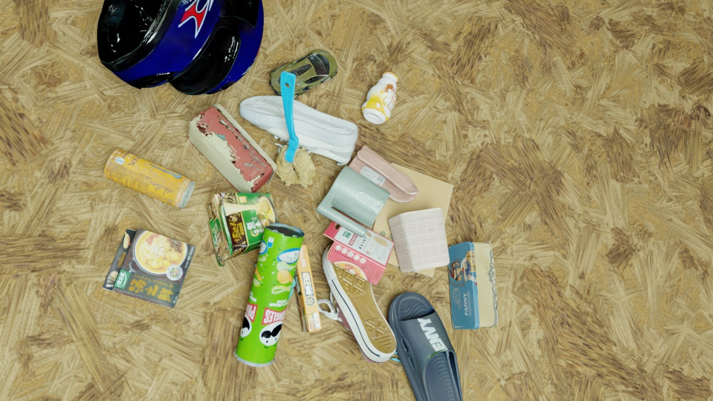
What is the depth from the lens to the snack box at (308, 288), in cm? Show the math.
Opposite edges: (301, 245), (317, 331)
Real span parallel to the image plane ≈ 15.9 cm
Apparent span = sqrt((317 - 301)^2 + (331 - 245)^2) = 87 px
Focal length ≈ 510 px
Distance from the camera = focal length * real span / apparent span = 510 * 15.9 / 87 = 93.2 cm
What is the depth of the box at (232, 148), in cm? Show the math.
Opposite edges: (198, 113), (265, 184)
Real span parallel to the image plane ≈ 18.0 cm
Apparent span = sqrt((265 - 198)^2 + (184 - 113)^2) = 98 px
Distance from the camera = focal length * real span / apparent span = 510 * 18.0 / 98 = 93.7 cm
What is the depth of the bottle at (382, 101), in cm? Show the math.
Opposite edges: (392, 73), (371, 122)
Real span parallel to the image plane ≈ 11.4 cm
Apparent span = sqrt((392 - 371)^2 + (122 - 73)^2) = 53 px
Distance from the camera = focal length * real span / apparent span = 510 * 11.4 / 53 = 109.7 cm
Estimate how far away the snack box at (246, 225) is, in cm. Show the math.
Opposite edges: (222, 192), (222, 266)
Real span parallel to the image plane ≈ 13.2 cm
Apparent span = 266 - 192 = 74 px
Distance from the camera = focal length * real span / apparent span = 510 * 13.2 / 74 = 91.0 cm
